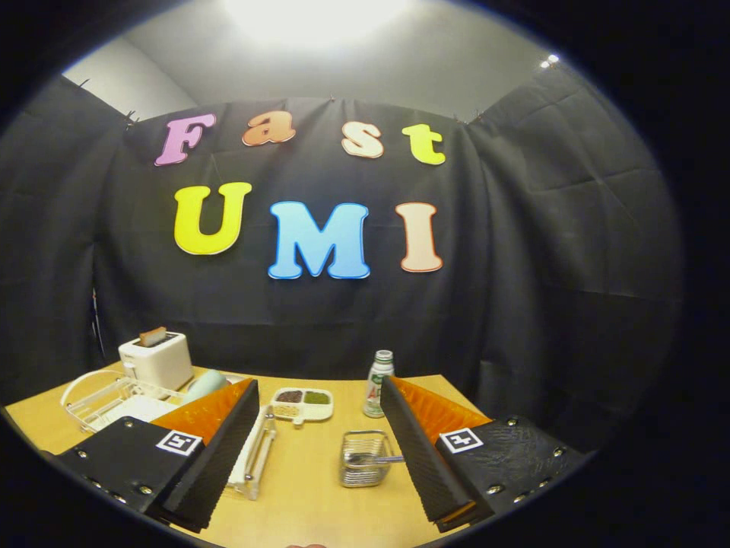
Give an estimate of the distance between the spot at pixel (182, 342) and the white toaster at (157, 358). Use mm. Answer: 140
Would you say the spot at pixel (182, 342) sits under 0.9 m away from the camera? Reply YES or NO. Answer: YES
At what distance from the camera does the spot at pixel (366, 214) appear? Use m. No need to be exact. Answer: 0.91
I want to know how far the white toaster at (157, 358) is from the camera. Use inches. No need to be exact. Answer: 16
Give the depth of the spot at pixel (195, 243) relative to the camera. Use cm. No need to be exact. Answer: 76
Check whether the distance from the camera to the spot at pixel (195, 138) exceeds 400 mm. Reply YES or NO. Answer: YES
